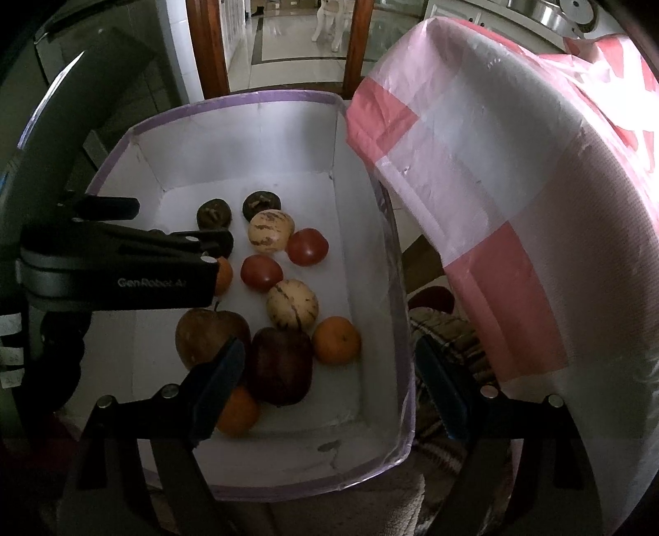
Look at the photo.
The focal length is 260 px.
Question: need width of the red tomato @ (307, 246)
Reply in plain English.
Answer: Close to 3.7 centimetres.

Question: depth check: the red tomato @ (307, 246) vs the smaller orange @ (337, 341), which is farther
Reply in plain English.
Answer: That's the red tomato.

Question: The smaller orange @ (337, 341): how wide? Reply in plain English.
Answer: Around 3.7 centimetres, I'd say.

